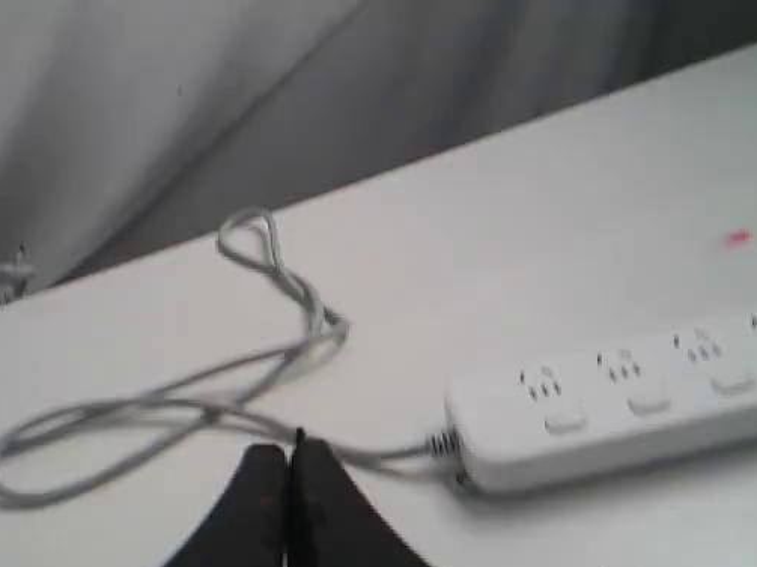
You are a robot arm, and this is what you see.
How far ahead, along the approach direction, is the power strip at (643, 399) from the gripper fingers, in cm?
21.9 cm.
In the photo, does the power strip at (643, 399) appear to the left of the hand?
No.
